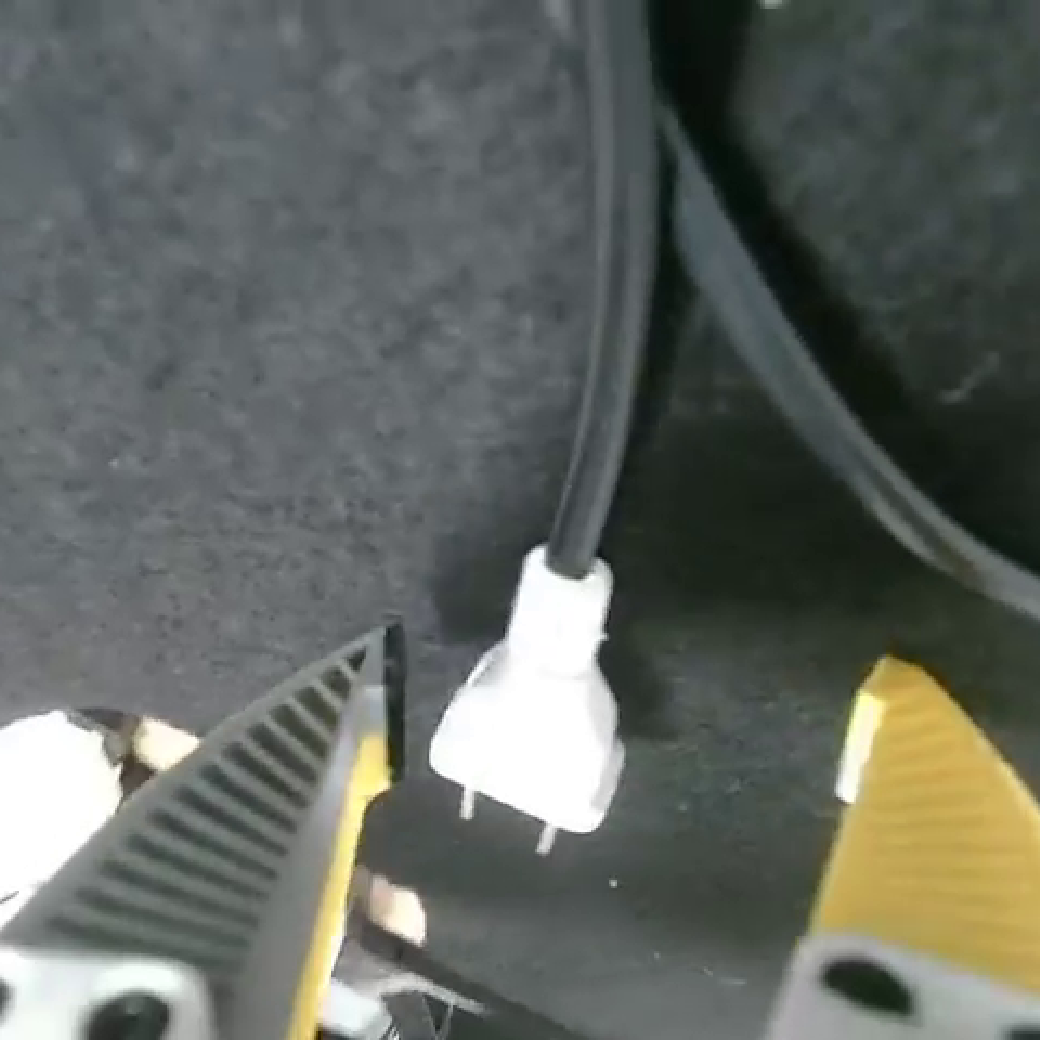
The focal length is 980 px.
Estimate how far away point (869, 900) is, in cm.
7.9
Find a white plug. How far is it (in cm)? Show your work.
Pixel: (525, 737)
Edge pixels: (480, 665), (616, 727)
Apparent size = sqrt((616 - 480)^2 + (727 - 665)^2) = 149 px
Physical size: about 1.9 cm
Distance from the camera = focal length * physical size / apparent size = 980 * 1.9 / 149 = 12.5 cm
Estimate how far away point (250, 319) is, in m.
0.102
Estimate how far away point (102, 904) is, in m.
0.082
